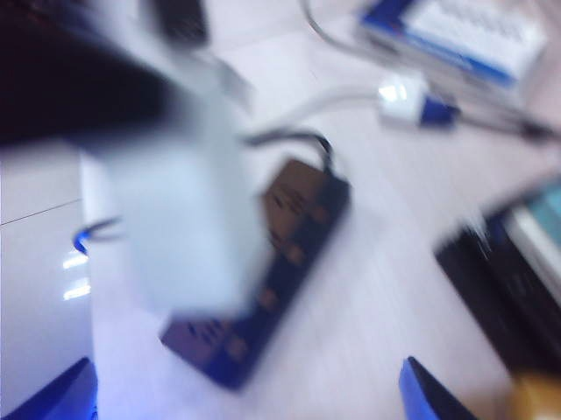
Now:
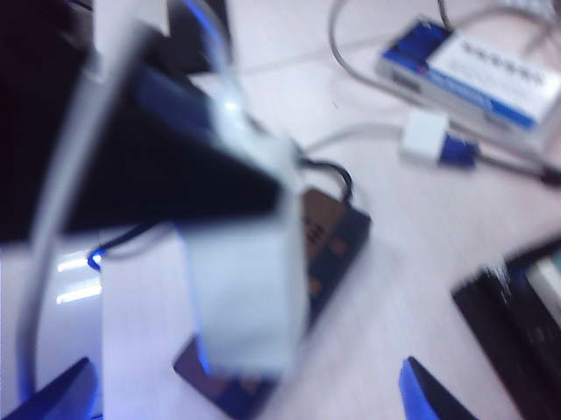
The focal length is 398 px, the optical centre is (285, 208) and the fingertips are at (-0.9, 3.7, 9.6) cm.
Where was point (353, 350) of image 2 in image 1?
[338, 314]
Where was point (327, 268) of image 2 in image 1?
[307, 235]
